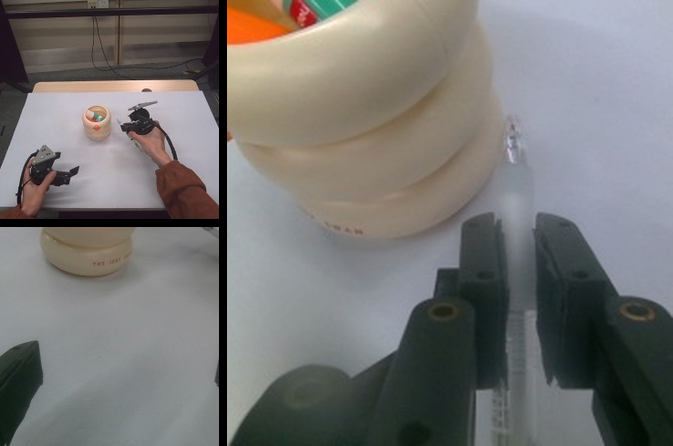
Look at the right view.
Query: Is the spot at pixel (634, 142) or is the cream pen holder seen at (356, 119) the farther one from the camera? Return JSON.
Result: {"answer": "spot at pixel (634, 142)"}
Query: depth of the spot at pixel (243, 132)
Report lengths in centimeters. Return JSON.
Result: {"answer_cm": 11.5}
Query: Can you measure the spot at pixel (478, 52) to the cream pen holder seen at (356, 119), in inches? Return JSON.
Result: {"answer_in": 2.1}
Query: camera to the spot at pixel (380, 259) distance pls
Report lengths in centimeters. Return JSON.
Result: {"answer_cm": 18.0}
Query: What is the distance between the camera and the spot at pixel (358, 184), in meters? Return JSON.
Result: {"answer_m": 0.139}
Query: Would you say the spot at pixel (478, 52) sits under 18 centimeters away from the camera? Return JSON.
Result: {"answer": true}
